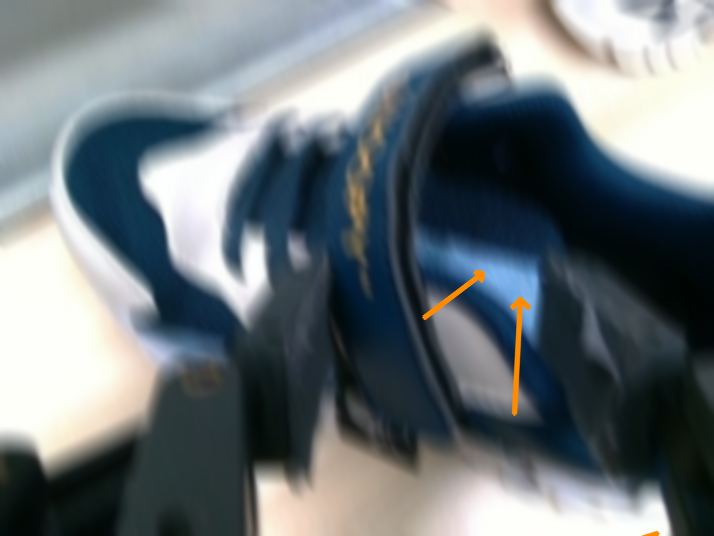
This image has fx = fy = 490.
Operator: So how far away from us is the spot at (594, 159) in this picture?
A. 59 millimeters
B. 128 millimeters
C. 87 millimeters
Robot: B.
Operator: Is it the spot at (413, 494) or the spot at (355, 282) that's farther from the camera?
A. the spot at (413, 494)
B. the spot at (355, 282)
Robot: A.
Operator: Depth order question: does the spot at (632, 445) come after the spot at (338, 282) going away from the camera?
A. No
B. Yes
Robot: A.
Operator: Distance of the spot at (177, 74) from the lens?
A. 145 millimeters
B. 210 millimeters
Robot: B.
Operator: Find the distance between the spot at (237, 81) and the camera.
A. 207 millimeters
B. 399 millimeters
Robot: A.
